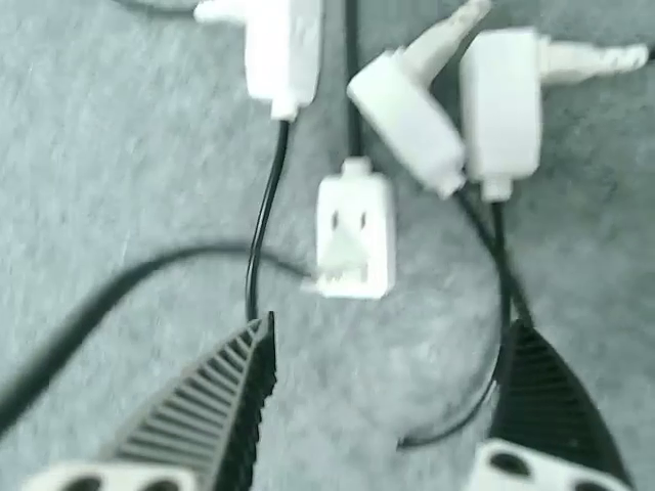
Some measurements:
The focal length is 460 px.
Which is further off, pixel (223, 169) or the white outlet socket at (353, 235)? pixel (223, 169)
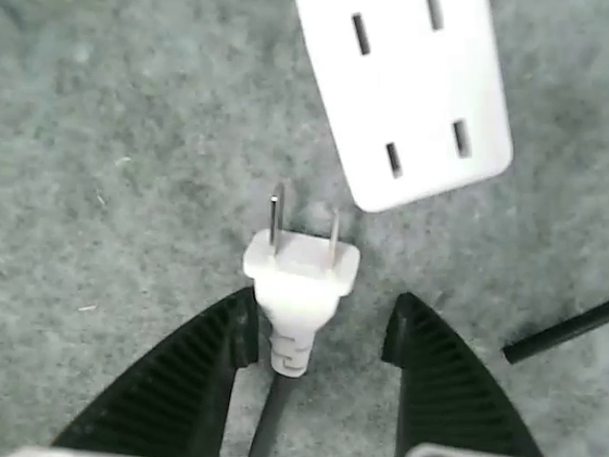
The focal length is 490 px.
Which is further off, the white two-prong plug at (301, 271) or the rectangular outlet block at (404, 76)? the white two-prong plug
